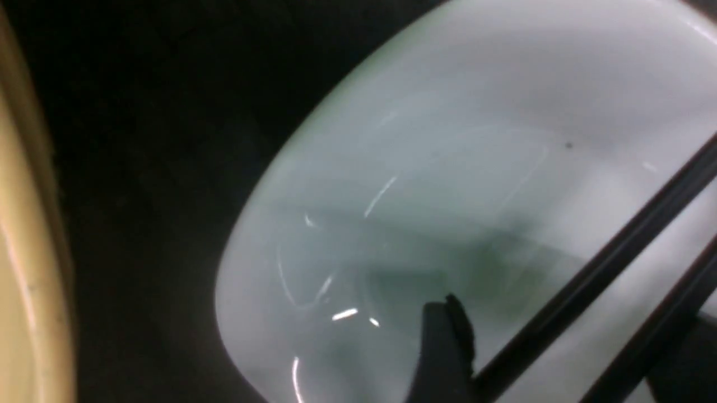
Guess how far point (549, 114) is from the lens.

12.5 cm

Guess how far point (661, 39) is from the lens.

11.6 cm

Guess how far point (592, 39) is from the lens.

11.6 cm

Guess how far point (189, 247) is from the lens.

14.9 cm

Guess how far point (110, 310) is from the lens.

15.9 cm

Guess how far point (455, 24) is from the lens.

11.7 cm

